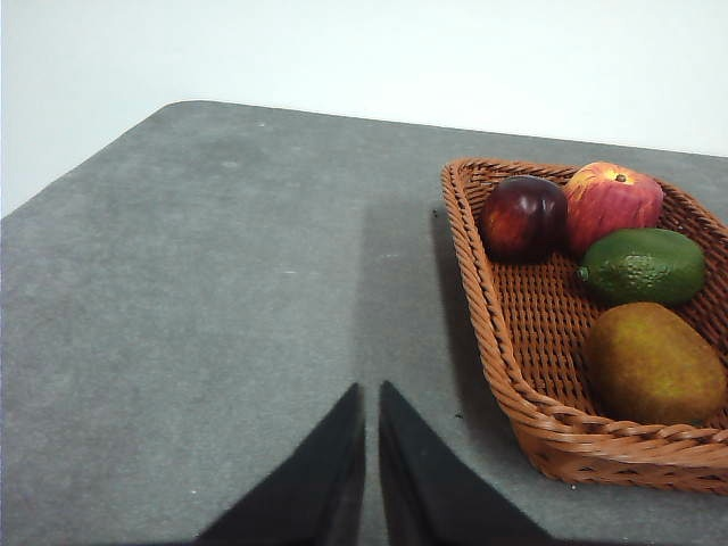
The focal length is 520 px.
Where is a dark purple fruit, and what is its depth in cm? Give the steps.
Pixel: (523, 217)
Edge pixels: (523, 175), (523, 261)
Size in the image = 261 - 175 = 86 px
True size ~ 6.2 cm
Distance from the camera = focal length * true size / size in the image = 520 * 6.2 / 86 = 37.5 cm
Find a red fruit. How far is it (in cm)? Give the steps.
Pixel: (613, 204)
Edge pixels: (566, 216), (655, 182)
Size in the image = sqrt((655 - 566)**2 + (216 - 182)**2) = 95 px
True size ~ 6.5 cm
Distance from the camera = focal length * true size / size in the image = 520 * 6.5 / 95 = 35.6 cm
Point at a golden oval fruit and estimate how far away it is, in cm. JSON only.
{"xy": [654, 362], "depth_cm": 24.3}
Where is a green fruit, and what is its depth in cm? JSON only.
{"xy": [643, 265], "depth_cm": 32.2}
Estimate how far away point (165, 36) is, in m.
0.642
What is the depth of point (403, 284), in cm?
36.8
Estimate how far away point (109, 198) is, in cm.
43.3
